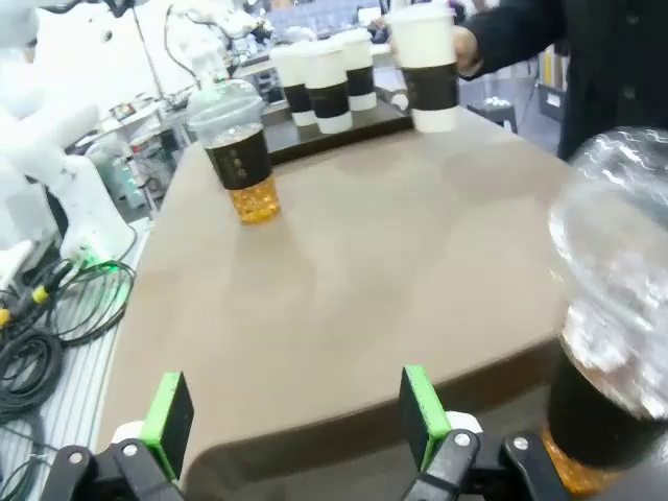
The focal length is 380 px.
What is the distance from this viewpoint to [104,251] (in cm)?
73.9

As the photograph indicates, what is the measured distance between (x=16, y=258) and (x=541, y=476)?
4.098 ft

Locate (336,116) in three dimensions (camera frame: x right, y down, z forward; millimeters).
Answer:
(4, -259, 651)

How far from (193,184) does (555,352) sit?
2.025ft

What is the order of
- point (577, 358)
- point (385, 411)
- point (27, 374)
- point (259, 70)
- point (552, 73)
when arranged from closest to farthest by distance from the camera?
point (577, 358) → point (385, 411) → point (27, 374) → point (259, 70) → point (552, 73)

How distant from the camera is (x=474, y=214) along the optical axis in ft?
1.282

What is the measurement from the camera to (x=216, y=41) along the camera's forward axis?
232.0 centimetres

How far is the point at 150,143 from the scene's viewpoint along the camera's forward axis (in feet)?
9.160

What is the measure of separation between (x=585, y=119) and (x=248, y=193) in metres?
0.502

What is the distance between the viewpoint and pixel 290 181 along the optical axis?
21.90 inches

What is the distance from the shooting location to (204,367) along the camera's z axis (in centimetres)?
29.8

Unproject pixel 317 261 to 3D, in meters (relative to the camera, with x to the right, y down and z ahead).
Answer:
(-0.017, 0.002, 0.382)

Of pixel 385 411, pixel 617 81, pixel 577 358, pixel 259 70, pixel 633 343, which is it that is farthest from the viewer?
pixel 259 70

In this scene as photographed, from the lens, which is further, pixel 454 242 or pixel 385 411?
pixel 454 242

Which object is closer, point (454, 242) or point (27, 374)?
point (454, 242)

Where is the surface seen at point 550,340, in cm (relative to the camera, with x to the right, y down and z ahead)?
(14.2, 5.3, 21.7)

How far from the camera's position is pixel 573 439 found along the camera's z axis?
0.412 feet

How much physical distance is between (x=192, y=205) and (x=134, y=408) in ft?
1.211

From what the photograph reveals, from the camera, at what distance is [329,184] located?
1.709 ft

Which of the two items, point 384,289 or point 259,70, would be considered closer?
point 384,289

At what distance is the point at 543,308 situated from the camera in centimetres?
27.0

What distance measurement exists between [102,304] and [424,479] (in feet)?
2.493

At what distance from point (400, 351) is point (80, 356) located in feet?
1.887
